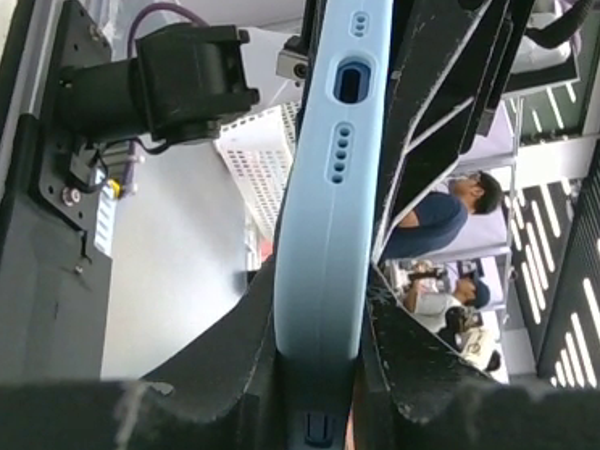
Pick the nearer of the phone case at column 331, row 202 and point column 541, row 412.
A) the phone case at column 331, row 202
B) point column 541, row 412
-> B
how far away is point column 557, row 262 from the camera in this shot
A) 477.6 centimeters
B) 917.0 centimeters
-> A
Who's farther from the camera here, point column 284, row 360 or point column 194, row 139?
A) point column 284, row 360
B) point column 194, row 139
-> B
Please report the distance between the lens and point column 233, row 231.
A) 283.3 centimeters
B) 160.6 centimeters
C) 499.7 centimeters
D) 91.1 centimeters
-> D
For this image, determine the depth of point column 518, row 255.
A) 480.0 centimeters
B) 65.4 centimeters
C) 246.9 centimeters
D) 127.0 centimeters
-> A
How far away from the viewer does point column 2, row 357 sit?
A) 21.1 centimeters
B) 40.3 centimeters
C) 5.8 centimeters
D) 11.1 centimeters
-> B
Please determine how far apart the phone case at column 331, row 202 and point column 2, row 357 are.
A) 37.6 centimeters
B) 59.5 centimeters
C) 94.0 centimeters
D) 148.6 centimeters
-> A
